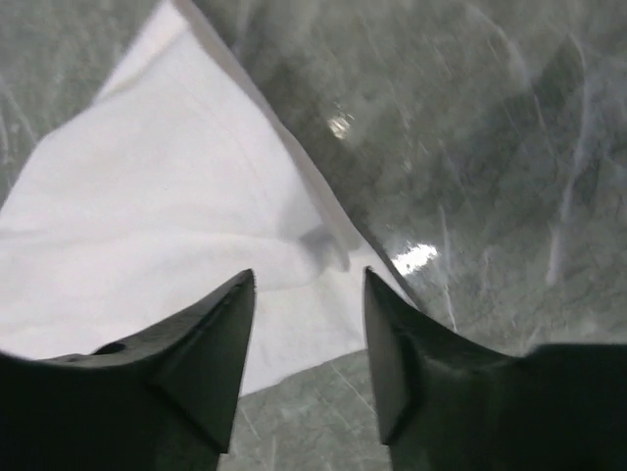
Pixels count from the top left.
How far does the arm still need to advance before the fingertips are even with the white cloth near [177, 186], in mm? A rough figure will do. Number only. 67
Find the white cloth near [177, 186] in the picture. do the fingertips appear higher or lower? lower
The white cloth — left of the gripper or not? yes
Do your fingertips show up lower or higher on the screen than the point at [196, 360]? higher
